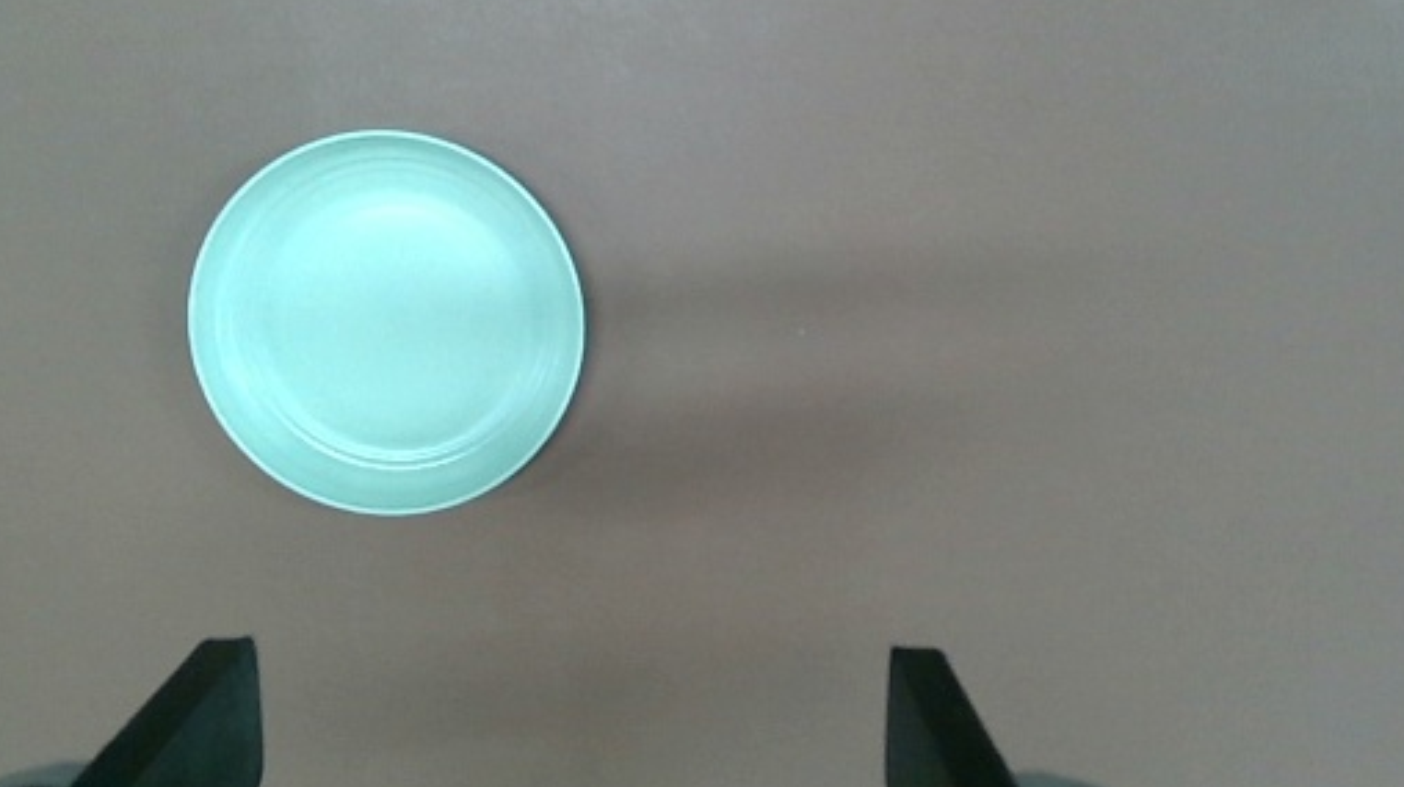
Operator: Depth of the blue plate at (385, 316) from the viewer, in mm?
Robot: 560 mm.
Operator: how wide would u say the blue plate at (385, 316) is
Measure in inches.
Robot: 7.8 in.
